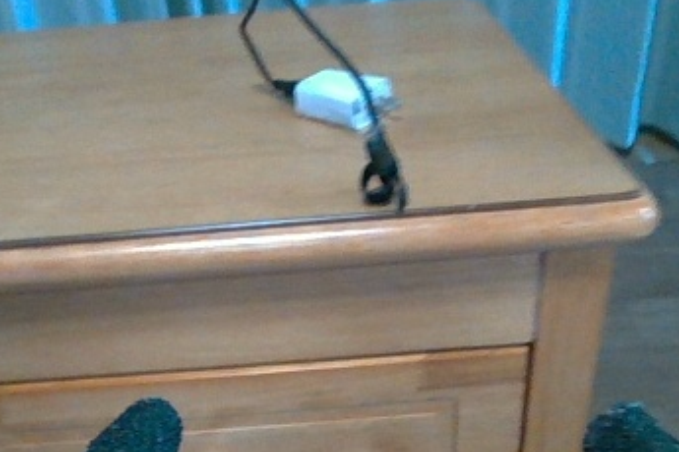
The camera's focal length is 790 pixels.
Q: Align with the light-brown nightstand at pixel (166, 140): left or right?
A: Left.
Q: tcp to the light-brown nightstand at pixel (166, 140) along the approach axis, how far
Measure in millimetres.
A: 357 mm.
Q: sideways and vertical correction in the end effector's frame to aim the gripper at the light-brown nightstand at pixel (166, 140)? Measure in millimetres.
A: Left: 90 mm, then down: 108 mm.
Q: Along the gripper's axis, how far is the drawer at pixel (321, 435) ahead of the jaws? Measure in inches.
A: 10.3 in.
